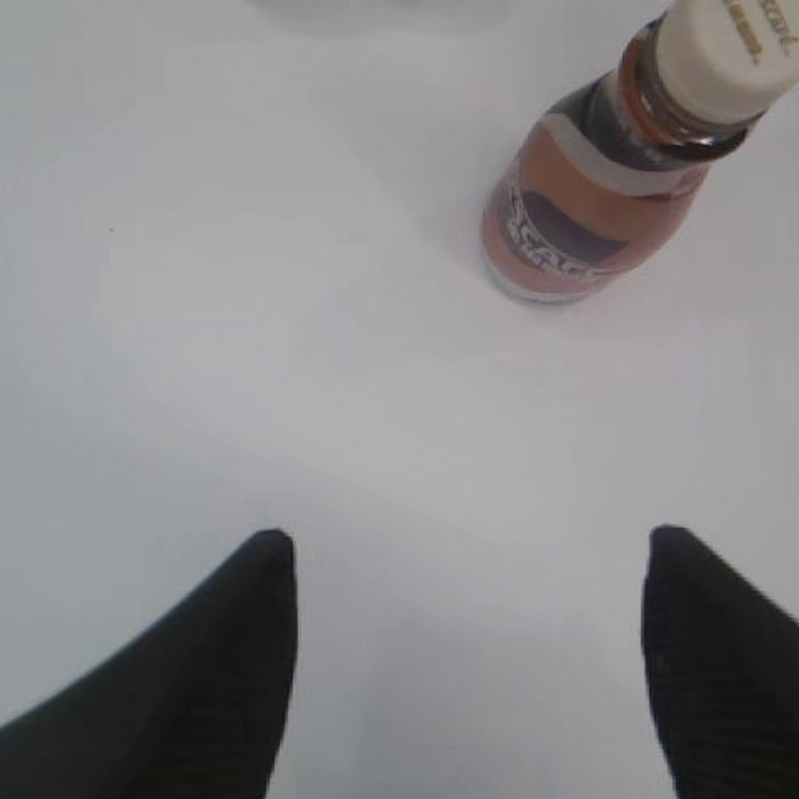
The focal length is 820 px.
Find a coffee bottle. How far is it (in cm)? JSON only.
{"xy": [625, 158], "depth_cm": 21.3}
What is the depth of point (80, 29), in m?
0.307
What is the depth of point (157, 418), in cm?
29.3
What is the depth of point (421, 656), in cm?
29.9
